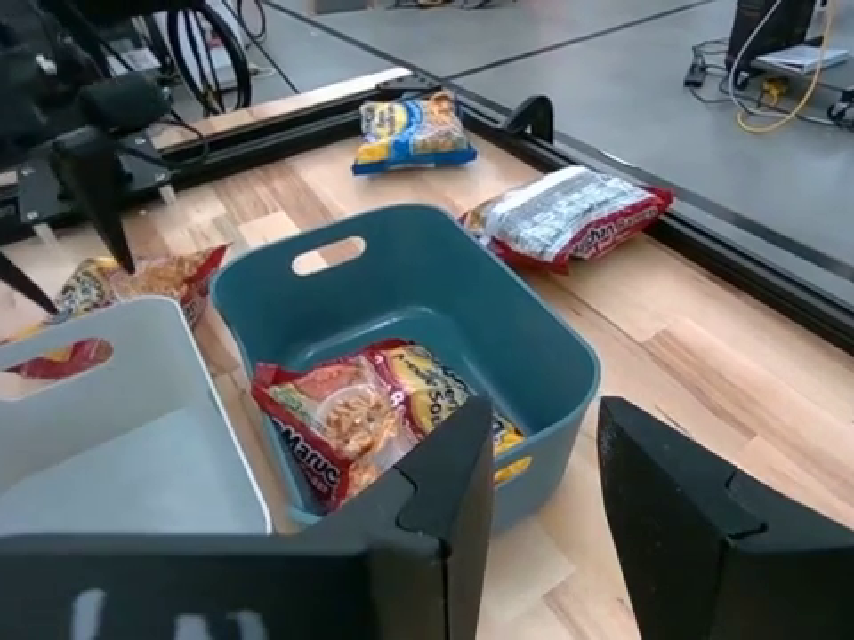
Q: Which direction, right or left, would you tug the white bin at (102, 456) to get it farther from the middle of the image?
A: left
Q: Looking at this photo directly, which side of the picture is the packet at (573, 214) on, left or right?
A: right
